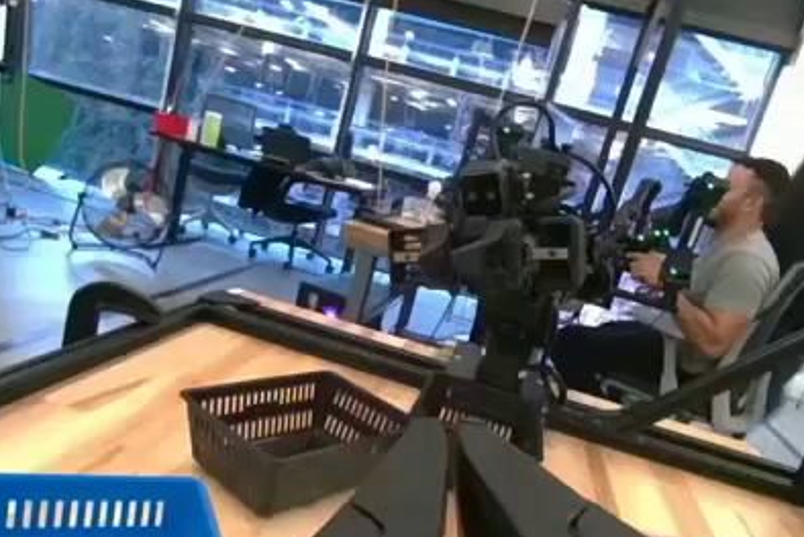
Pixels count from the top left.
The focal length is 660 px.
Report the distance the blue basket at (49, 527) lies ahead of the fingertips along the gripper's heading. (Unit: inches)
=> 6.8
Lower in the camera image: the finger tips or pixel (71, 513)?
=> pixel (71, 513)
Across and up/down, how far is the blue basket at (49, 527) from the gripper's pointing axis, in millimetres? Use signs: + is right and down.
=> [-177, 141]
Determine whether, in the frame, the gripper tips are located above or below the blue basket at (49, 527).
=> above
